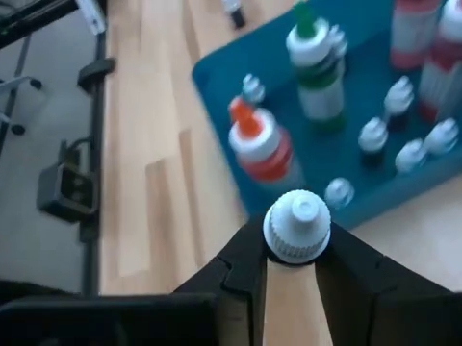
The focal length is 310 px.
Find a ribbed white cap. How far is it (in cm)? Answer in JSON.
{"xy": [275, 239], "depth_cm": 8.3}
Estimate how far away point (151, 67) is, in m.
0.406
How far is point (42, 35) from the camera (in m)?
2.426
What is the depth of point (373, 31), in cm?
31.4
